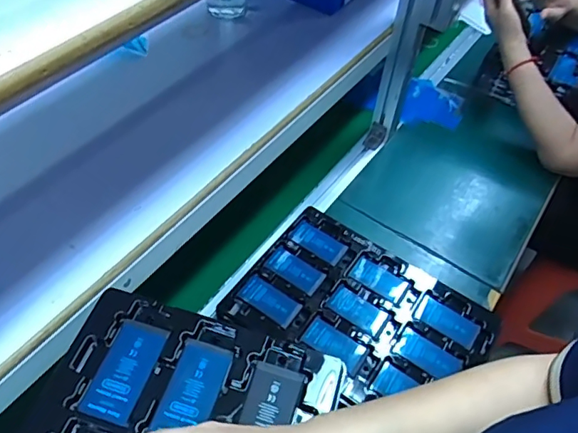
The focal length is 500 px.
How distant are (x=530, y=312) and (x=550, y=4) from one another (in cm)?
72.4

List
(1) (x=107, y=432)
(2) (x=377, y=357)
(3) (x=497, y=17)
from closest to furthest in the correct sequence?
(1) (x=107, y=432), (2) (x=377, y=357), (3) (x=497, y=17)

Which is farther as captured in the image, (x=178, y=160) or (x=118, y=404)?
(x=178, y=160)

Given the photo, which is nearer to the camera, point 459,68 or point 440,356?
point 440,356

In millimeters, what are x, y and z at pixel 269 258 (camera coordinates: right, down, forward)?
(-28, 61, 735)

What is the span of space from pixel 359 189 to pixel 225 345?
1.471 ft

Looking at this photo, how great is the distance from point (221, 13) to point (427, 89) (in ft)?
1.547

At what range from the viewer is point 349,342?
2.172 ft

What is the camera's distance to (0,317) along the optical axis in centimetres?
49.8

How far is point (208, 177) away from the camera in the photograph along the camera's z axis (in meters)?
0.724

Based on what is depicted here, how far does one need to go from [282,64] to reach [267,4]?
129 millimetres

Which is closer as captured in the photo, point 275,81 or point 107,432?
point 107,432

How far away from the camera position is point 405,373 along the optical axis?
648 mm

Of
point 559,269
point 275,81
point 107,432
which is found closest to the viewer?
point 107,432

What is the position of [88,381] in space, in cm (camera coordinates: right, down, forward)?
(-16.6, 13.7, 41.4)

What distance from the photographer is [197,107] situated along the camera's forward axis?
72.4cm

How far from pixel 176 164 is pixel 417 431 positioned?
48.3 cm

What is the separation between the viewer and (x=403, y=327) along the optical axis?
0.679 m

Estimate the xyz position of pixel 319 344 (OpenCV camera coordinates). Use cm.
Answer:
(4.1, 16.9, 66.2)

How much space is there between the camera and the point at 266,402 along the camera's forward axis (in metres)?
0.414

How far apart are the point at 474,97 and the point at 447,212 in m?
0.328

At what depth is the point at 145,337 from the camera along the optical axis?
0.440 m

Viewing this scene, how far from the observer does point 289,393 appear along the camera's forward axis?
1.377 ft
